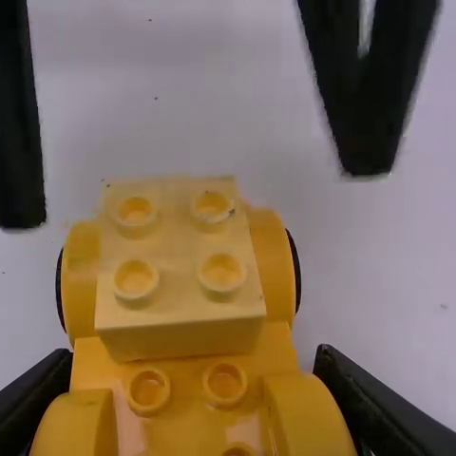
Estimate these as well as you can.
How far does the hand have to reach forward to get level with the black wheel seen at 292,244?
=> 1.5 centimetres
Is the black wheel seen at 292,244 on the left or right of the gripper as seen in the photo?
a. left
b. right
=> b. right
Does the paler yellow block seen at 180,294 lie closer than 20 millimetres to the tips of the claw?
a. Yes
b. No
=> b. No
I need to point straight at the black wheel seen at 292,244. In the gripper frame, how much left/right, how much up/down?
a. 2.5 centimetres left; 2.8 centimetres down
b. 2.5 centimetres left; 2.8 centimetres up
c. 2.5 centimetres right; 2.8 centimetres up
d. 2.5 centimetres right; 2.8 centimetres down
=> c. 2.5 centimetres right; 2.8 centimetres up
